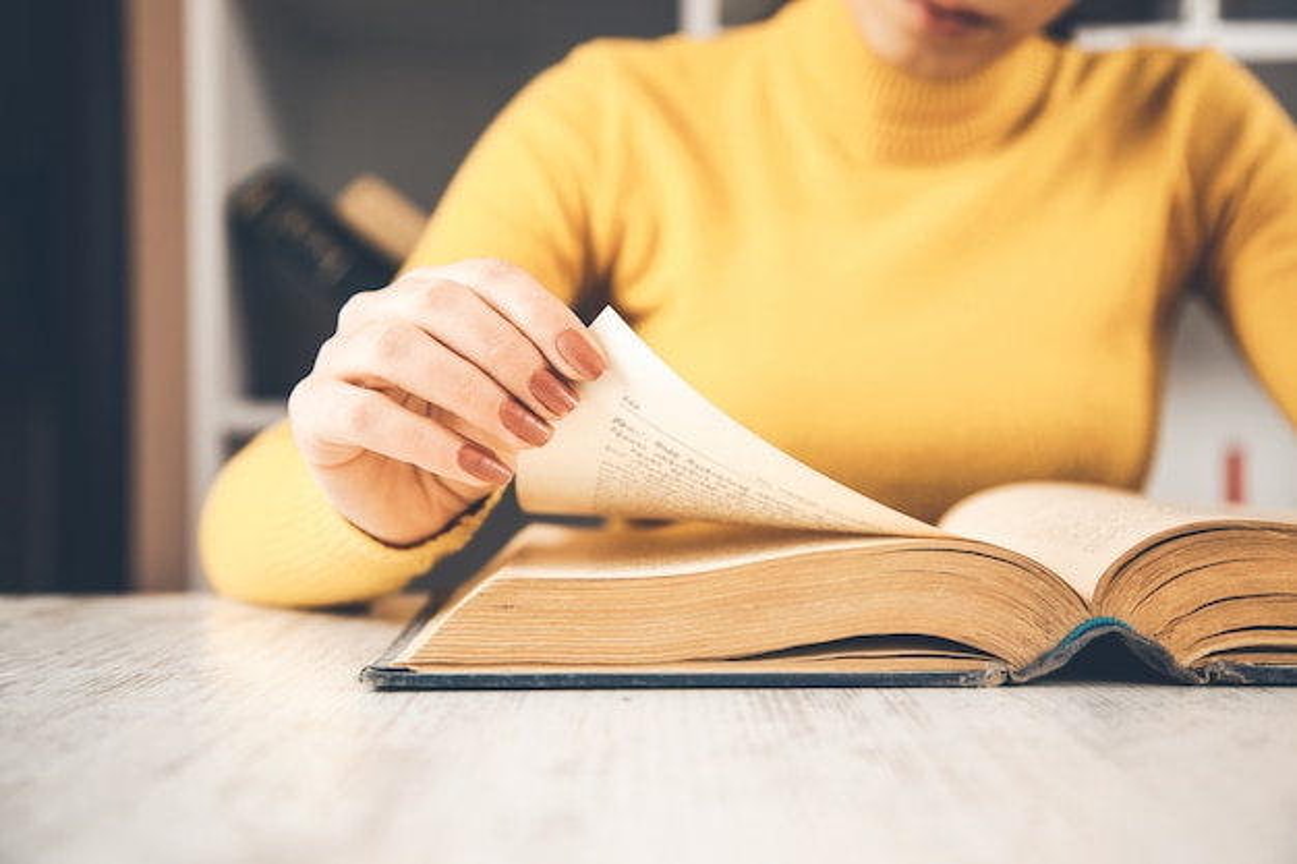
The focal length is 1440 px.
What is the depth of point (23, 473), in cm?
101.2
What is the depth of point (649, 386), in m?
0.471
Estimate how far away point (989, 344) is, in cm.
73.5
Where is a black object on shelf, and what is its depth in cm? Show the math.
Position in the image: (293, 274)
Edge pixels: (286, 394), (297, 177)
Size in pixels = sqrt((297 - 286)^2 + (394 - 177)^2) = 217 px
True size: about 15.0 cm
Depth = focal length * true size / size in pixels = 1440 * 15.0 / 217 = 99.5 cm
